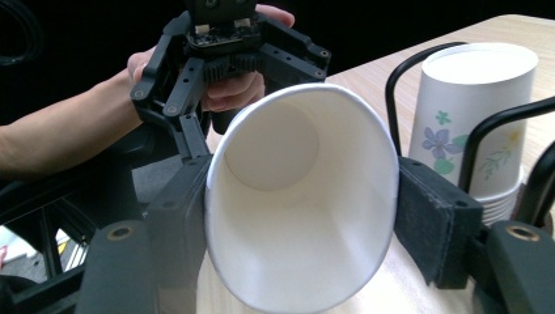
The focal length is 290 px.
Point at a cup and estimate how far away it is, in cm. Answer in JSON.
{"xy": [303, 179], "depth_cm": 16.4}
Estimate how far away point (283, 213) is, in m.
0.146
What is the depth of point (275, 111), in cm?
14.1
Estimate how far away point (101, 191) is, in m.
0.407
